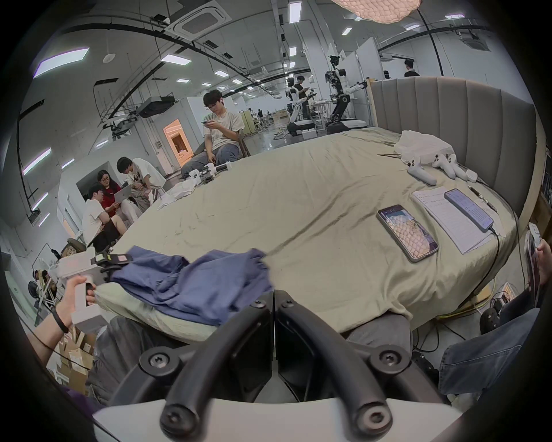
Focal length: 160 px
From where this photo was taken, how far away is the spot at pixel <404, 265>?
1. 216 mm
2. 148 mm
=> 1. 216 mm
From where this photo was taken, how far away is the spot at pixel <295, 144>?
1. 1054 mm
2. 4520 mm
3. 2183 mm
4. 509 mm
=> 1. 1054 mm
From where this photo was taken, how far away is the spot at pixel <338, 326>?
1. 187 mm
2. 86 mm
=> 1. 187 mm
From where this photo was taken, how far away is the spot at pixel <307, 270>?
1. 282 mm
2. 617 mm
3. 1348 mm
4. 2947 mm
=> 1. 282 mm
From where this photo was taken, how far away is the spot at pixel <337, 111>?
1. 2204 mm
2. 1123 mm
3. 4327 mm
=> 1. 2204 mm
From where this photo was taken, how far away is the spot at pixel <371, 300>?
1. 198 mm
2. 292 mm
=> 1. 198 mm
